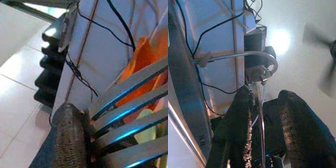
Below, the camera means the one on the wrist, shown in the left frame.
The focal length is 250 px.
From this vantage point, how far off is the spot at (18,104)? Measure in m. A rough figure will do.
Around 1.05m.
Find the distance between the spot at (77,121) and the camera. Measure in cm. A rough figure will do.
The depth is 8cm.
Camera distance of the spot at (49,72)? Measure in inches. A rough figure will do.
Somewhere near 37in.
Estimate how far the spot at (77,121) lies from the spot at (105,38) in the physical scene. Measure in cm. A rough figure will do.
Around 59cm.
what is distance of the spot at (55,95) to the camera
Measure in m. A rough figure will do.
Estimated at 0.94m.
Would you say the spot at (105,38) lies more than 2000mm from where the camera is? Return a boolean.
false
